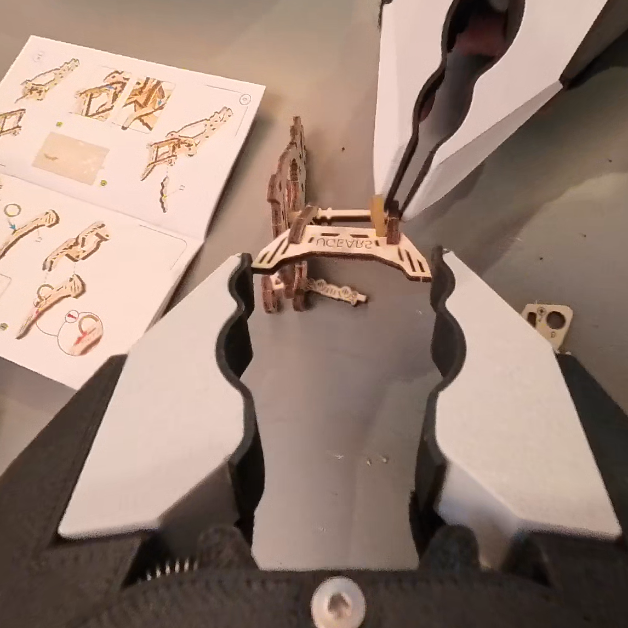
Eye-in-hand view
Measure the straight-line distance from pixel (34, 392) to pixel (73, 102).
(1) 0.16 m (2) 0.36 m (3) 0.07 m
(1) 0.16 m
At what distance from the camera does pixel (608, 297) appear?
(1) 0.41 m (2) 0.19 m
(2) 0.19 m
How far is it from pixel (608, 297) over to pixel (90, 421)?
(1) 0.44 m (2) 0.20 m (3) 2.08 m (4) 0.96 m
(2) 0.20 m
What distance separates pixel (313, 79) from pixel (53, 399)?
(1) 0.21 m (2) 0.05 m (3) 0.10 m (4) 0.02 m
(1) 0.21 m
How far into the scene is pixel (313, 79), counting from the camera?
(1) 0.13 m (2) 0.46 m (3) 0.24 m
(3) 0.24 m
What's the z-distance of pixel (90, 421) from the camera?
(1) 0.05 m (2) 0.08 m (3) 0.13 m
(2) 0.08 m
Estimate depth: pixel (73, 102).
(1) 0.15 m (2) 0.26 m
(2) 0.26 m
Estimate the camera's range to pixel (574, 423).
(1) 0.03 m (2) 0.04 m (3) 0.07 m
(3) 0.07 m
